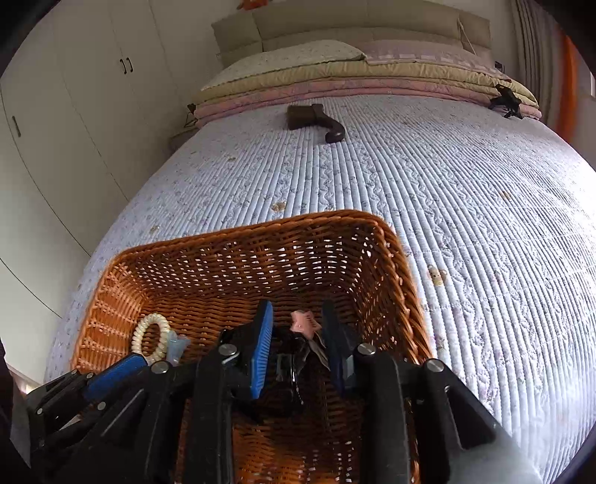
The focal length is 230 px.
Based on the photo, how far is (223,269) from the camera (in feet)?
0.63

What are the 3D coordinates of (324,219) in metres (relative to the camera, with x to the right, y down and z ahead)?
(0.020, -0.021, 0.167)

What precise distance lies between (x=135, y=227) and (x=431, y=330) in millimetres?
476

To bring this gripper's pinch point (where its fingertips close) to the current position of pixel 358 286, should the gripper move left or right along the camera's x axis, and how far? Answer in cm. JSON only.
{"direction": "right", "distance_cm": 4.7}

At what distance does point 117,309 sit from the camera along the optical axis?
186 mm

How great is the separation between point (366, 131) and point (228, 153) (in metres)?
0.31

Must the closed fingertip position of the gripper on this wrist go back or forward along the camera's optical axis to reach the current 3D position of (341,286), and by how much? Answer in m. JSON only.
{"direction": "forward", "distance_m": 0.060}

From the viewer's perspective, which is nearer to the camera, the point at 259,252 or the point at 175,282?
the point at 259,252

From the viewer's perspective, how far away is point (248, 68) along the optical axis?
2.435 feet

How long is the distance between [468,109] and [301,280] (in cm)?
88.9

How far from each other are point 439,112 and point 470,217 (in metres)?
0.51

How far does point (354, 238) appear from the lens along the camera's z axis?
0.543 ft

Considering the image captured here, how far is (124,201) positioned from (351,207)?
130.5cm

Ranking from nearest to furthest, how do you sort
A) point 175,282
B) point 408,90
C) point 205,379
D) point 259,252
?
point 205,379
point 259,252
point 175,282
point 408,90

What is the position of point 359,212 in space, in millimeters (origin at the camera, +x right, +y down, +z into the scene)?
(46, -26, 164)

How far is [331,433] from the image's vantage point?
11.2cm

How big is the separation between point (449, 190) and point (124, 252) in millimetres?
416

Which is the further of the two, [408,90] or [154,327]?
[408,90]

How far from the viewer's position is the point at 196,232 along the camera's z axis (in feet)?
0.98

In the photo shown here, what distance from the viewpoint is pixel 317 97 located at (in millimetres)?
736

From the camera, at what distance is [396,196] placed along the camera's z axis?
270 mm

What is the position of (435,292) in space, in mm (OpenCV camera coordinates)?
(123, 40, 174)

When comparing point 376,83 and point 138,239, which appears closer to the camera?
point 138,239

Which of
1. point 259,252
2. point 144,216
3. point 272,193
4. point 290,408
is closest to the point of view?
point 290,408

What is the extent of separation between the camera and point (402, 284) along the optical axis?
0.12 meters

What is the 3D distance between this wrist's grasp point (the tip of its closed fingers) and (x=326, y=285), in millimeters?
69

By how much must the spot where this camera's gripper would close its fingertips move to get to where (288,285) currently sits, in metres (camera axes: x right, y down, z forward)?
(-0.009, -0.005, 0.066)
